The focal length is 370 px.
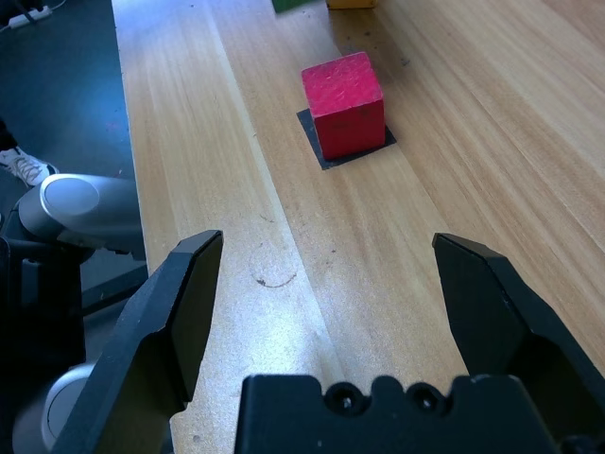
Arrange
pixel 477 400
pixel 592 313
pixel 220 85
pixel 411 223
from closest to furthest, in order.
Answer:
pixel 477 400, pixel 592 313, pixel 411 223, pixel 220 85

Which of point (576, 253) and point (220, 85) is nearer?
point (576, 253)

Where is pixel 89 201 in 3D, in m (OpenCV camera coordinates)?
(-0.243, -0.027, 0.433)

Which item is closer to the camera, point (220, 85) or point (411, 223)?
point (411, 223)

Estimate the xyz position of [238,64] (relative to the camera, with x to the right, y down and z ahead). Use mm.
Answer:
(-46, -127, 294)

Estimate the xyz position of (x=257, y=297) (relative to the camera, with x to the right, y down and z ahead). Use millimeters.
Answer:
(-21, 38, 198)

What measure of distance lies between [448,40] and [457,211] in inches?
5.36

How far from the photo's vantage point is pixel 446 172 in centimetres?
20.7

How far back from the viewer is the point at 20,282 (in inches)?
13.41

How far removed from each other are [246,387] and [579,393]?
6.2cm

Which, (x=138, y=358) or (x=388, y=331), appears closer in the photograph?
(x=138, y=358)

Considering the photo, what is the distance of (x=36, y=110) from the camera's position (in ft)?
5.38

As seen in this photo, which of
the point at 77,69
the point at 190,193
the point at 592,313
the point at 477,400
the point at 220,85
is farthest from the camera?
the point at 77,69

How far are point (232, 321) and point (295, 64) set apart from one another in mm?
194

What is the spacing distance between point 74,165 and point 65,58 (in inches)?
29.98

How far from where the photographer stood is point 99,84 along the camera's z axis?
1.61 m

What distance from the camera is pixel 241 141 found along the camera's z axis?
0.833 ft

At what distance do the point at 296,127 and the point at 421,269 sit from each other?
125 mm

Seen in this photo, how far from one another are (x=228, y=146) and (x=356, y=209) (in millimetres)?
103

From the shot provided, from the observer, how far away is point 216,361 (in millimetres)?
187

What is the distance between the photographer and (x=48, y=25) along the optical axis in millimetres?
2008

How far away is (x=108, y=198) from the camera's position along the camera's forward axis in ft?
1.47

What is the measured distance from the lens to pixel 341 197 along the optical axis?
21.5 cm
